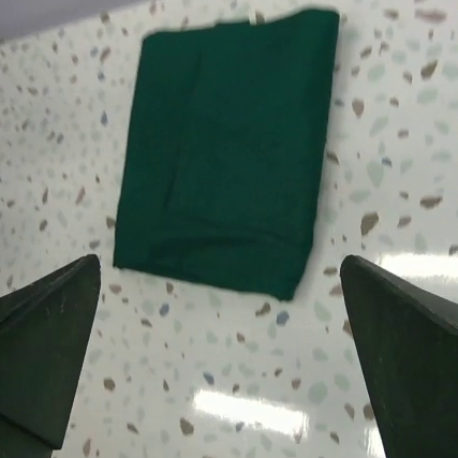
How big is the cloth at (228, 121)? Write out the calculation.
True span ~ 30.1 cm
Endpoints: (207, 283), (241, 22)
Apparent span = sqrt((241 - 207)**2 + (283 - 22)**2) = 263 px
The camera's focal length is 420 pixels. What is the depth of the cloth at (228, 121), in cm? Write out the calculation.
Depth = focal length * true span / apparent span = 420 * 30.1 / 263 = 48.1 cm
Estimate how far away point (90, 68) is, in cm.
64.7
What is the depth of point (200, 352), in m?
0.463
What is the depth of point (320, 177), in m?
0.428
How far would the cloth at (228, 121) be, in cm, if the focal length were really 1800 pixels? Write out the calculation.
Depth = focal length * true span / apparent span = 1800 * 30.1 / 263 = 206.0 cm
